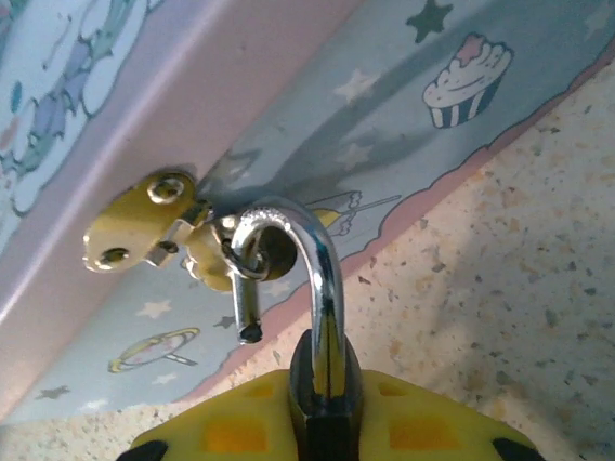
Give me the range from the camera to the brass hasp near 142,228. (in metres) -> 0.069
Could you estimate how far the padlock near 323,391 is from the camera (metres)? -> 0.074
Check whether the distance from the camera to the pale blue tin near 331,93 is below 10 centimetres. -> yep
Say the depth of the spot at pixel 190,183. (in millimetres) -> 67
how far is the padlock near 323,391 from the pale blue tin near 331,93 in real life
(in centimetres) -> 5.1
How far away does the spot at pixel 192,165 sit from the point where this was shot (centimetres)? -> 6.4
